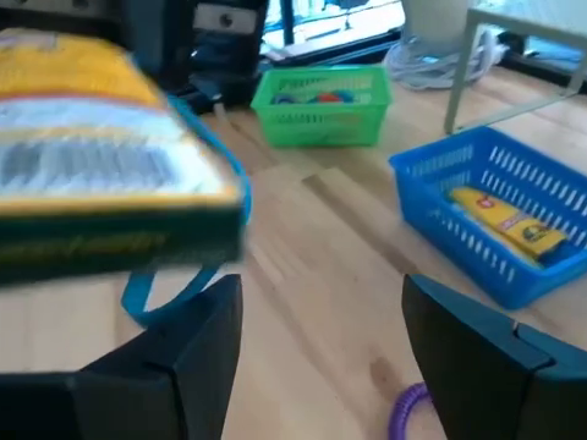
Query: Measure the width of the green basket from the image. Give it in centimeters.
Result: 14.5
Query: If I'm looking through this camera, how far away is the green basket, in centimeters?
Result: 44.6
